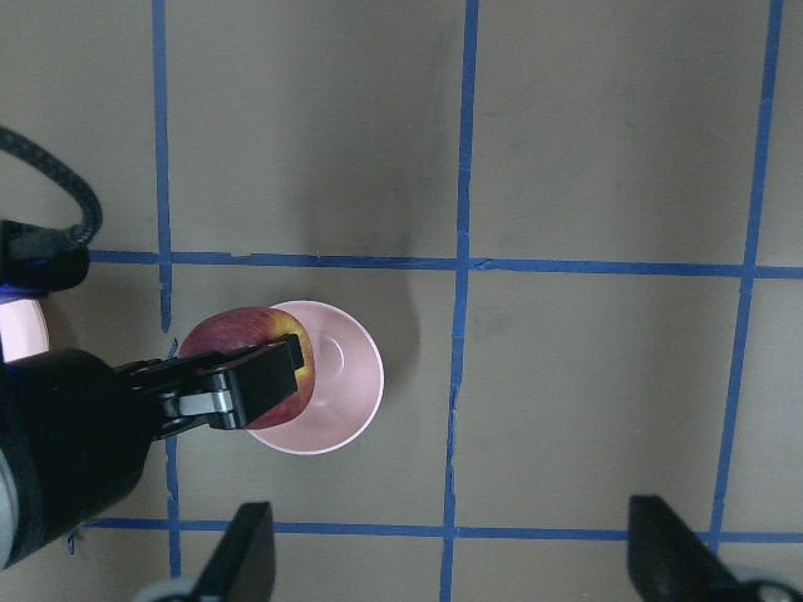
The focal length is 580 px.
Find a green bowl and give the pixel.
No green bowl in view.
Where in the image can you see an apple?
(232, 332)
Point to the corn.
Corn not found.
Where in the image can you see a bowl?
(339, 408)
